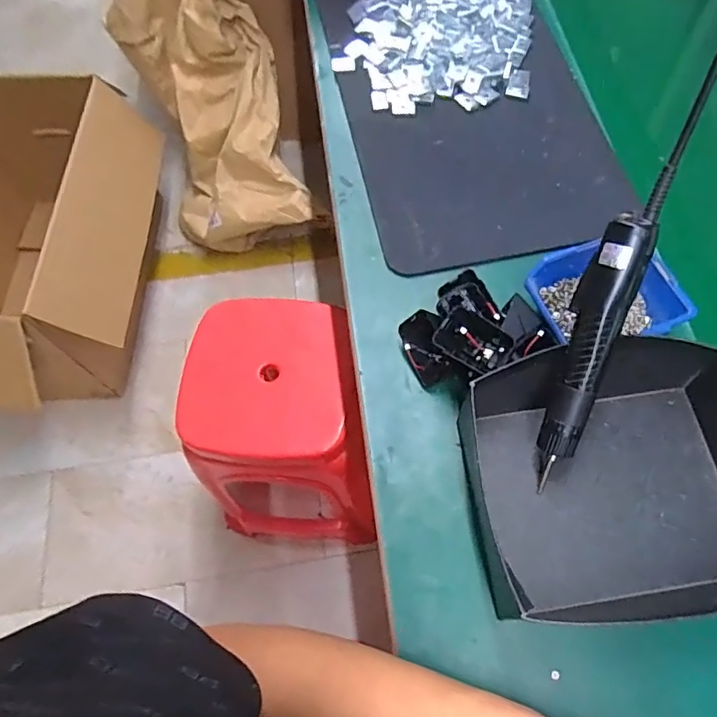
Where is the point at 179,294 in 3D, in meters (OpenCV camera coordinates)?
(-0.484, -0.172, 1.539)

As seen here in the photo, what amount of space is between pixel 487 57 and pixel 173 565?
1.18 m

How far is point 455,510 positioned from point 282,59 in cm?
141.4

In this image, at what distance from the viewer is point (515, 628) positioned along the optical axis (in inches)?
16.75

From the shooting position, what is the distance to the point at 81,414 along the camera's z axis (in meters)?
1.36

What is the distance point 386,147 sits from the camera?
2.216 feet

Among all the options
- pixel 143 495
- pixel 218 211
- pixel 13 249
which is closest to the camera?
pixel 143 495

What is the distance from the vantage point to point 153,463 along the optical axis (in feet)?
4.29

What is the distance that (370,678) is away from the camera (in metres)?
0.34

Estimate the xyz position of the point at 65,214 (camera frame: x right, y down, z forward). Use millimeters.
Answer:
(-589, -290, 1172)

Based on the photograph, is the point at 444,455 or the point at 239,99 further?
the point at 239,99

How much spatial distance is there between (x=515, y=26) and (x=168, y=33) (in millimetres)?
1000

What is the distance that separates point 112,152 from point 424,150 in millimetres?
919

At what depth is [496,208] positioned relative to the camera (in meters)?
0.62

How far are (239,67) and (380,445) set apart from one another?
1.21 meters

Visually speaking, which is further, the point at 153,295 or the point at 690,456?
the point at 153,295

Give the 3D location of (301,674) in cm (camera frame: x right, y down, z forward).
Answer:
(-3.4, 19.2, 32.2)

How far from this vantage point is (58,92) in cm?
152.3

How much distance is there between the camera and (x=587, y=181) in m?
0.63

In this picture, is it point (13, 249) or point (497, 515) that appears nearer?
point (497, 515)

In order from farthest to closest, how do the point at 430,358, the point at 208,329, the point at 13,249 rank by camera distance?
the point at 13,249
the point at 208,329
the point at 430,358

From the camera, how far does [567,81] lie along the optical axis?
2.297 ft

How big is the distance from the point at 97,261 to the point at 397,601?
3.370 ft
